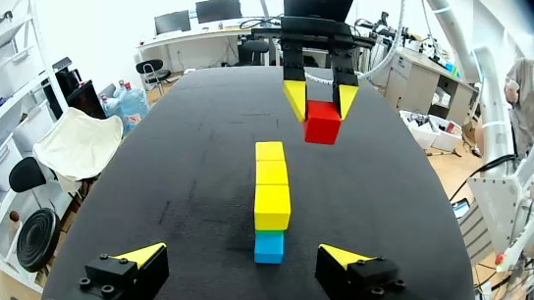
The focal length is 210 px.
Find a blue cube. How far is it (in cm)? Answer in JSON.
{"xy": [269, 241], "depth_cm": 21.0}
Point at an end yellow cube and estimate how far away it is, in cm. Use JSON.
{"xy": [272, 209], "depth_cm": 17.2}
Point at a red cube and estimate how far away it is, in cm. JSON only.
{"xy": [322, 124], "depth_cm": 17.0}
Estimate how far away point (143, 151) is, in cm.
39.1
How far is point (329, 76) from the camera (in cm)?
59.7
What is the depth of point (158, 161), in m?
0.365
